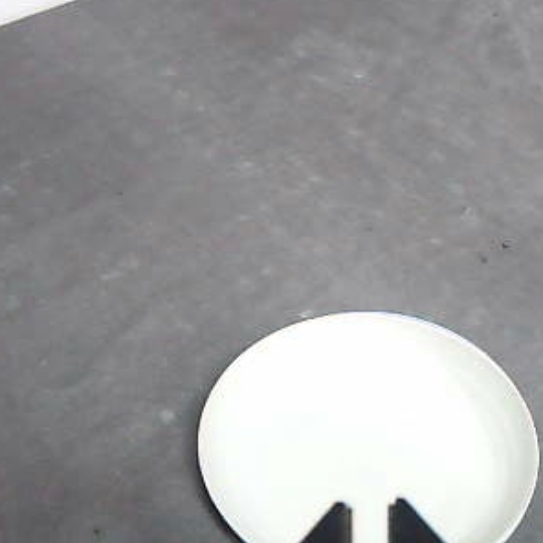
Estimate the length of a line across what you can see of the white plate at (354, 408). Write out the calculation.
Actual size ≈ 20.3 cm
Edge pixels: (213, 500), (522, 400)
Apparent size = √((522 - 213)² + (500 - 400)²) = 325 px
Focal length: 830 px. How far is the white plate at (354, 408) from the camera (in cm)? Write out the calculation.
Distance from the camera = focal length × actual size / apparent size = 830 × 20.3 / 325 = 51.8 cm
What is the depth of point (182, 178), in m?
0.681
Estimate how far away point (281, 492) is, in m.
0.500
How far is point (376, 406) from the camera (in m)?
0.538
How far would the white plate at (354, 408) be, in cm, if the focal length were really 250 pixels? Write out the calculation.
Distance from the camera = focal length × actual size / apparent size = 250 × 20.3 / 325 = 15.6 cm
